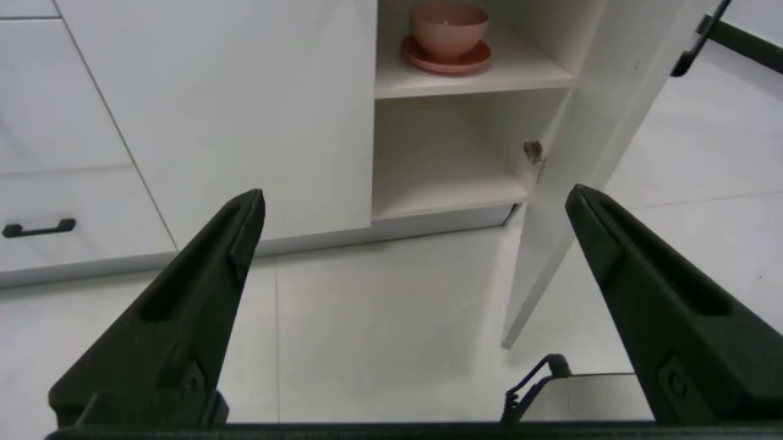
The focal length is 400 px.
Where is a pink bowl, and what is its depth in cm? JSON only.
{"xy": [449, 34], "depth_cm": 62.9}
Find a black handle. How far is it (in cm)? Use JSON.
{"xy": [58, 227], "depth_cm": 61.8}
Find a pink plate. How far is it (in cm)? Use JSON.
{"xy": [477, 59], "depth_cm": 66.6}
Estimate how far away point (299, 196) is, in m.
0.699
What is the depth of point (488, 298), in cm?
79.7
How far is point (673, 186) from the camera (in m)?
1.141
